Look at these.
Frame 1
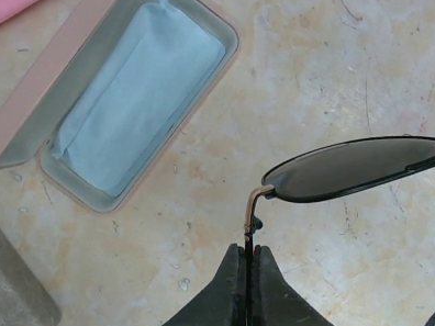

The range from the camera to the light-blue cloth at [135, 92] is 313 millimeters.
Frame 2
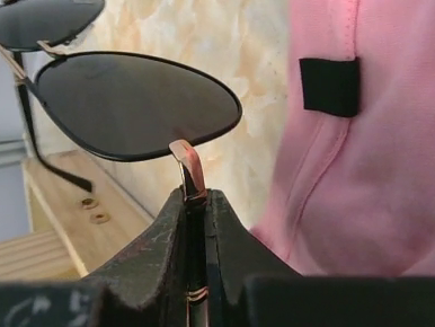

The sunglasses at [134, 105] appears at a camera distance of 128 millimeters.
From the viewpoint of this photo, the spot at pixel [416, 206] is 102 millimeters away.
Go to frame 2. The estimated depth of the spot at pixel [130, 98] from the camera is 130 millimeters.
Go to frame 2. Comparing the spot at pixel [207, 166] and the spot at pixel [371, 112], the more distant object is the spot at pixel [207, 166].
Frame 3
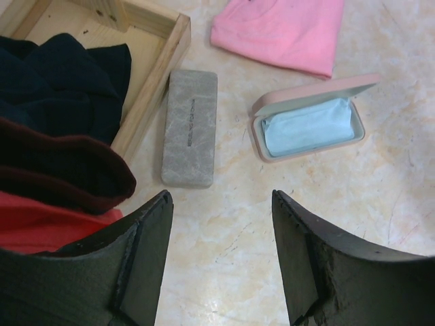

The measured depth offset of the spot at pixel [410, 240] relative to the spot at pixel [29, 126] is 121 millimeters.
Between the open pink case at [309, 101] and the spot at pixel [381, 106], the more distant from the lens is the spot at pixel [381, 106].
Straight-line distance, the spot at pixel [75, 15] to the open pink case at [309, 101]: 373 millimeters.
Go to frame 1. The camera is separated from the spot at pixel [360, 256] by 307 millimeters.
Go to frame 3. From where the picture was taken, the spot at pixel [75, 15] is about 401 millimeters away.
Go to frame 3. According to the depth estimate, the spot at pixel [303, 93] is 317 millimeters from the camera.
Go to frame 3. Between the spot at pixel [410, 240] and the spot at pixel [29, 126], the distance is 487 millimeters.
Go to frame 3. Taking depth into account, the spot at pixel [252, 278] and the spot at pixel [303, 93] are 240 millimeters apart.
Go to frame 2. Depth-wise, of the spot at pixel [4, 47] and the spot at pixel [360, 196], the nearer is the spot at pixel [360, 196].
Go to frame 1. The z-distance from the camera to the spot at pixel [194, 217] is 315 millimeters.
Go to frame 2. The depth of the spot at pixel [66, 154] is 372 millimeters.
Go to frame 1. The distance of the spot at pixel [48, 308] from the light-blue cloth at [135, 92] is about 165 millimeters.
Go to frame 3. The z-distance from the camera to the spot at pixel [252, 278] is 339 millimeters.
